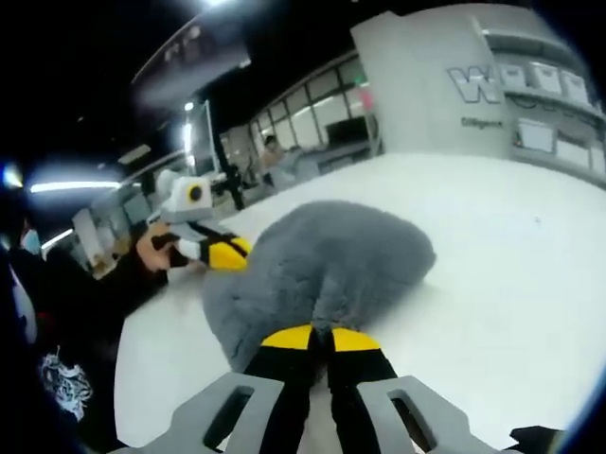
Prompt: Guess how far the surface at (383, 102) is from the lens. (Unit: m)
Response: 2.34 m

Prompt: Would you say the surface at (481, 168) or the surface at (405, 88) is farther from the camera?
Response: The surface at (405, 88)

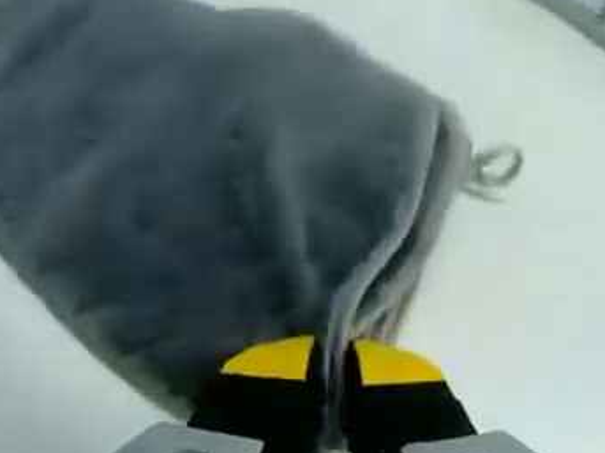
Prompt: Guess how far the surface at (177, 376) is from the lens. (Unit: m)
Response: 0.11 m

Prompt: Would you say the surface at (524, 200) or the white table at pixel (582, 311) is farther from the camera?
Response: The surface at (524, 200)

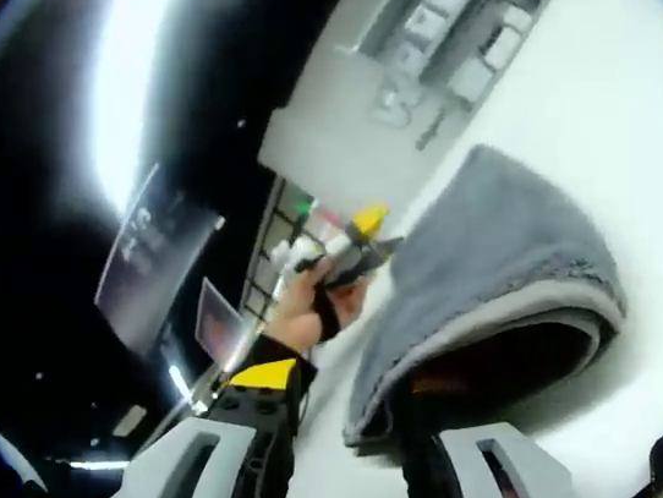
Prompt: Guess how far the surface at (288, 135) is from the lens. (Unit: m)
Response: 2.99 m

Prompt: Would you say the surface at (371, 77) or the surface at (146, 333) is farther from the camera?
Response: The surface at (371, 77)

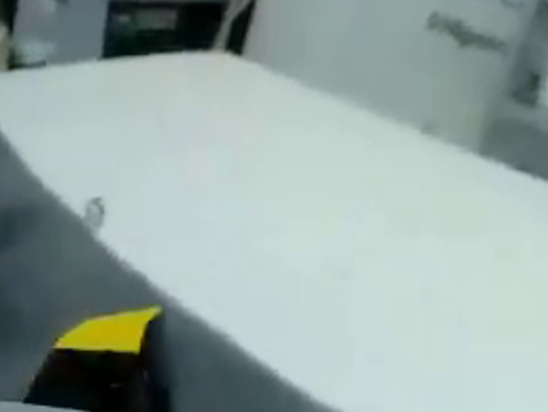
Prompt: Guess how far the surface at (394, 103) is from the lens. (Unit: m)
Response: 2.63 m

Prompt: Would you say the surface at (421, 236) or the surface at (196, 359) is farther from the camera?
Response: The surface at (421, 236)

